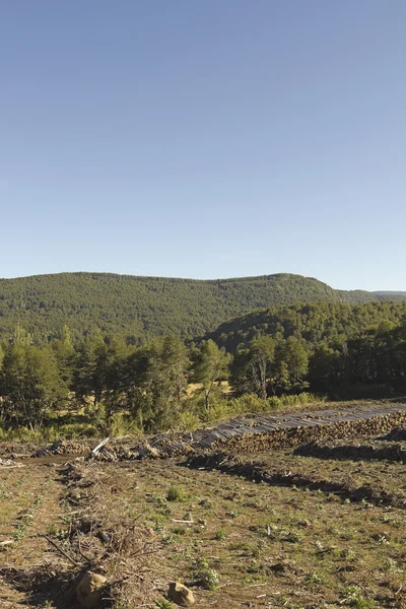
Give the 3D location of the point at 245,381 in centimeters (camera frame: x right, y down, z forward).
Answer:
(680, 1236, 6900)

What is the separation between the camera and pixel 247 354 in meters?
68.0

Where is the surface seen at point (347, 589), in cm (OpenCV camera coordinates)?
(305, 600, 901)

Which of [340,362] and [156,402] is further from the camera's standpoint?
[340,362]

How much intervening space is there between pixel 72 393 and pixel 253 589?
5238 cm

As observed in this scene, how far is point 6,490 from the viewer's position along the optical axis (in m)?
18.3

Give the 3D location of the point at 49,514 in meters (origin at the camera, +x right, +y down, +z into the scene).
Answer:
(-5.33, 7.27, 14.84)

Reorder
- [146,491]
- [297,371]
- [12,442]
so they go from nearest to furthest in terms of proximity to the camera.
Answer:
[146,491] → [12,442] → [297,371]

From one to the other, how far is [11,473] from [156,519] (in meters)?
13.5

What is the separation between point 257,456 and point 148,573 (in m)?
19.4

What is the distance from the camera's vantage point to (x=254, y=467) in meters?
23.0

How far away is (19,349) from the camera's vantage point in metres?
51.1

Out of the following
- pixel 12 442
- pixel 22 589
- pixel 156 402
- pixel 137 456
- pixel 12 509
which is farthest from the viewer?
pixel 156 402

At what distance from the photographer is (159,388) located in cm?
5012

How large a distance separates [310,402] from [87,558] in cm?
5066

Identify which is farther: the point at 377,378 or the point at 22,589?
the point at 377,378

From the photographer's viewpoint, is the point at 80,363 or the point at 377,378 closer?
the point at 80,363

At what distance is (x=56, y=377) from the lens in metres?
50.5

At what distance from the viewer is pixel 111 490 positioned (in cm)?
1842

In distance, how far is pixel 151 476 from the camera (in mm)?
22625

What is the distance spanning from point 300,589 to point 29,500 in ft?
38.8

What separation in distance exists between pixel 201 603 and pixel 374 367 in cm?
6907

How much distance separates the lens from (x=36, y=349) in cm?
5253
